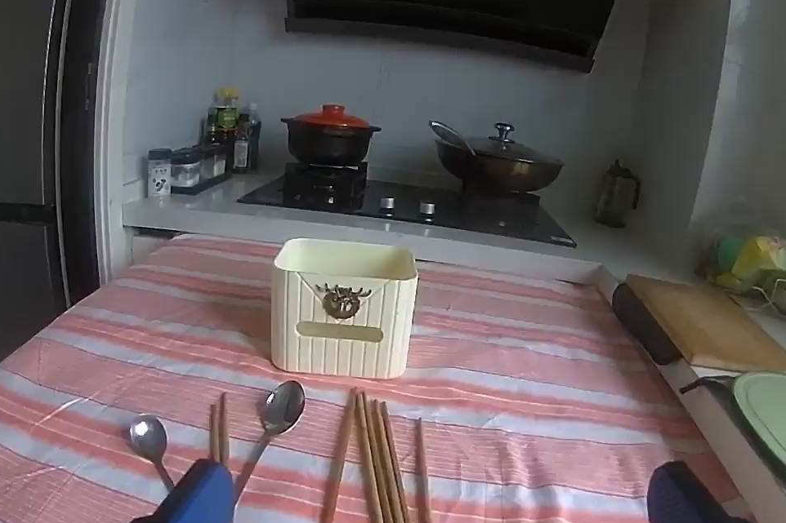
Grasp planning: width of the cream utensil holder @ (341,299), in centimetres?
Around 15.6 cm across.
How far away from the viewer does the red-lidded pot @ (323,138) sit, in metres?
About 1.100 m from the camera.
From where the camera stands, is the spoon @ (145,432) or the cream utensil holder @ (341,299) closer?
The closer one is the spoon.
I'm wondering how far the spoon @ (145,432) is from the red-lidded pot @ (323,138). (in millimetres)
Straight line: 881 mm.
